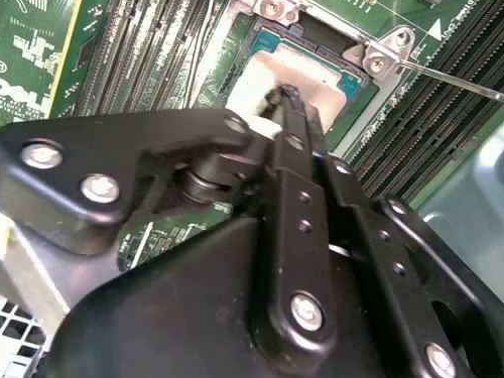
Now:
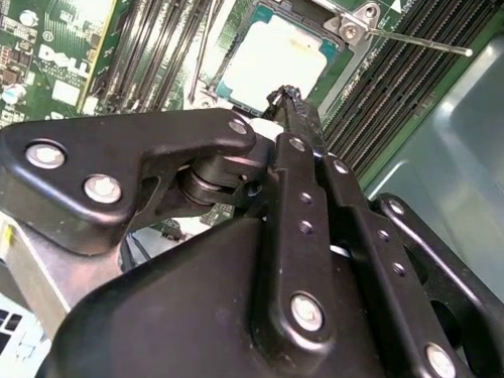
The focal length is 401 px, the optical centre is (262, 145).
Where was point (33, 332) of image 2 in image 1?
out of view
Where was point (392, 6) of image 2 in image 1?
[430, 31]
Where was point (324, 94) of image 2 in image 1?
[341, 135]
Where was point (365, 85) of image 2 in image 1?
[392, 127]
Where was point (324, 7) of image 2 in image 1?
[343, 34]
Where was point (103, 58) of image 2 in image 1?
[64, 99]
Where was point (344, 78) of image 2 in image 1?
[366, 117]
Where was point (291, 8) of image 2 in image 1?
[303, 34]
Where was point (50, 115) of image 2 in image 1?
hidden
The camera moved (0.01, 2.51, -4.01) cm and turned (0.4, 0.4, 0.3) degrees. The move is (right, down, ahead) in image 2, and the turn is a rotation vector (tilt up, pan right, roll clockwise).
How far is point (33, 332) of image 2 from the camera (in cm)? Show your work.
Match in image 1: out of view, so can't triangulate
Estimated depth ≈ 24.7 cm
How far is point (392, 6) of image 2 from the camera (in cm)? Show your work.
Match in image 1: (430, 31)
Lens distortion: small
Without the rotation = (430, 31) rotated by (-0.4, -0.4, -0.3) degrees = (426, 33)
Disparity in x = 426 − 392 = 34 px
Pixels from centre = 426 − 262 = 164 px
Depth = (focal length × move right − pixels from centre × move ahead) / disparity = (401 × 0.01 − 164 × (-4.01)) / 34 = (4.01 − (-657.64)) / 34 = 661.65 / 34 = 19.5 cm
